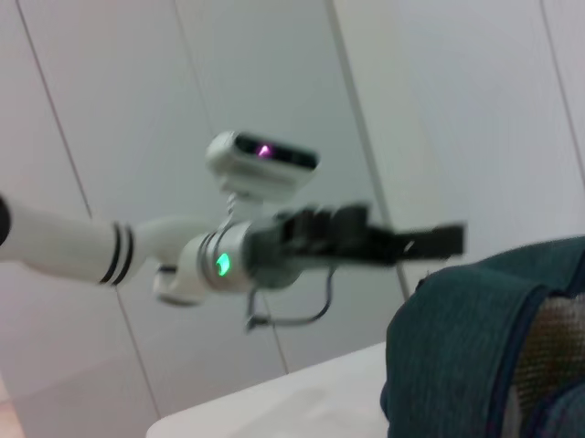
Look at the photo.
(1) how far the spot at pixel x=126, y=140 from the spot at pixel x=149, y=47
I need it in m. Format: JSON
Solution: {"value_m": 0.26}
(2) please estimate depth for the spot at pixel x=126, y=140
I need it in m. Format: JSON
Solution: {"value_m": 1.51}
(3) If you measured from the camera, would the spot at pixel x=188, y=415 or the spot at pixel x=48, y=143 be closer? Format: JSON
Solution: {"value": "spot at pixel x=188, y=415"}
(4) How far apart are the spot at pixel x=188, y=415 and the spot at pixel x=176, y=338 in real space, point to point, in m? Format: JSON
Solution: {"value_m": 0.81}
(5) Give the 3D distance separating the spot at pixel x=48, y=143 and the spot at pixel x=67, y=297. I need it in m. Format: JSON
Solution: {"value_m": 0.42}
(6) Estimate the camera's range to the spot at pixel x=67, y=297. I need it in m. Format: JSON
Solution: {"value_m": 1.45}
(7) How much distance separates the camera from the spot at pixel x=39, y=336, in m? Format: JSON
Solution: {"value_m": 1.45}
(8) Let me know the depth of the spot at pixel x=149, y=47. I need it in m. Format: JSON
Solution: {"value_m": 1.51}
